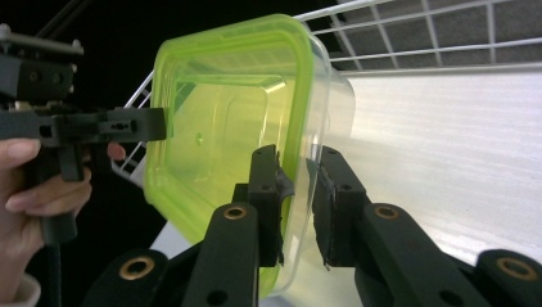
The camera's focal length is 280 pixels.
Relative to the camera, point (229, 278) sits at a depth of 48 mm.
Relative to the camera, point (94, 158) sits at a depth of 232 mm.
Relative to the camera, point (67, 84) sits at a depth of 244 mm.
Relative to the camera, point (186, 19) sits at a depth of 1190 mm.
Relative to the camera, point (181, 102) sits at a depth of 203 mm.
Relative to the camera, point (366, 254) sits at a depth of 69 mm.
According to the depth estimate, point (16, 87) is 202 mm from the camera.
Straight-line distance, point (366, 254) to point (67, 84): 282 mm.
